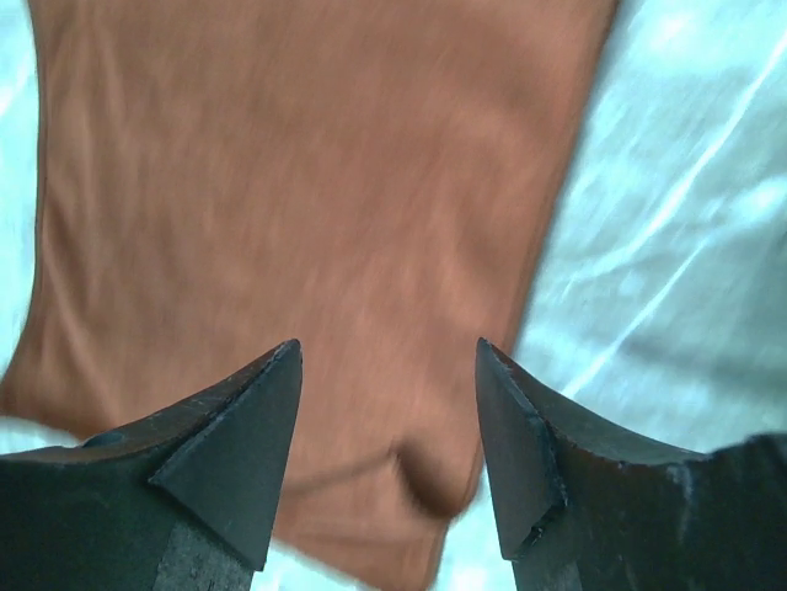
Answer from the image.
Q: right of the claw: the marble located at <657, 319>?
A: yes
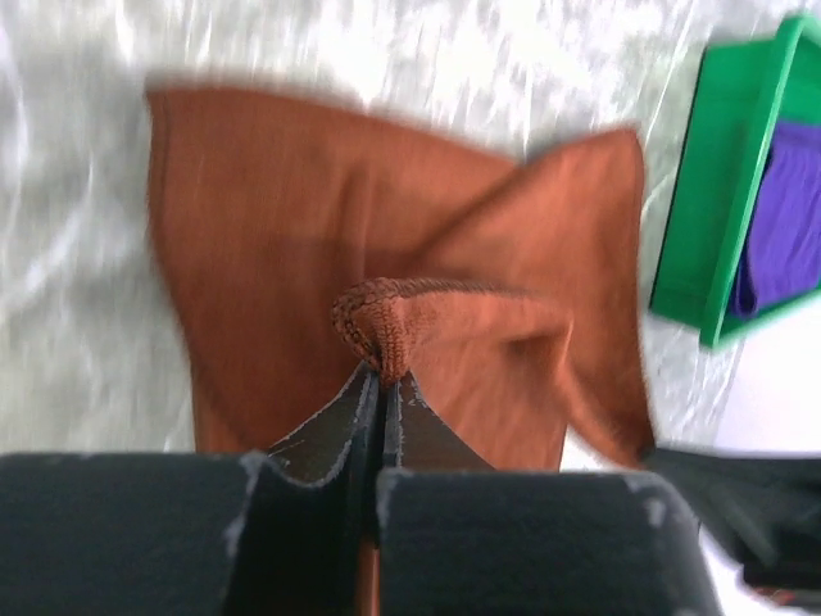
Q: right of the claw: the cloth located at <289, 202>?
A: no
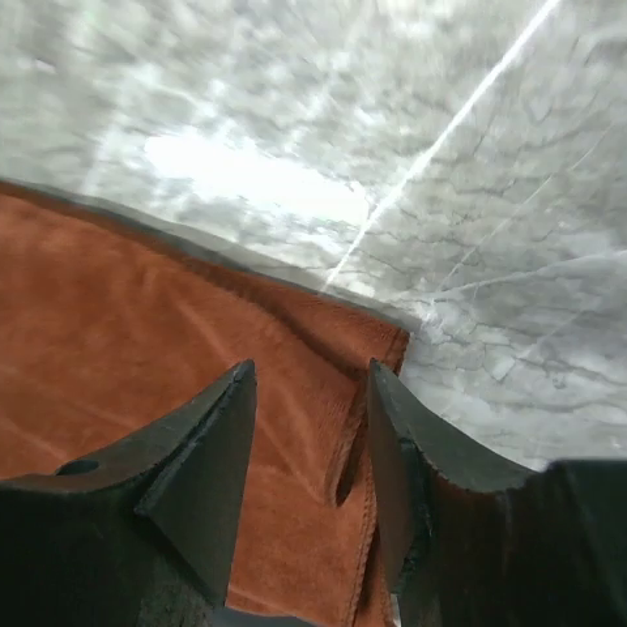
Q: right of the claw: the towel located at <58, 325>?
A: no
